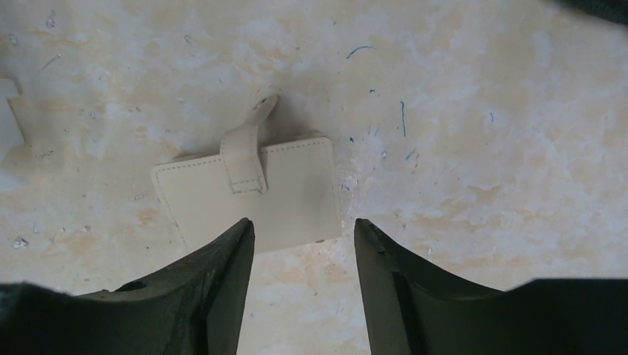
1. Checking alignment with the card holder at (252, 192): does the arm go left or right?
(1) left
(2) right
1
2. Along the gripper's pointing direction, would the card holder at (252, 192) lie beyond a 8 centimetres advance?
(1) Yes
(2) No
2
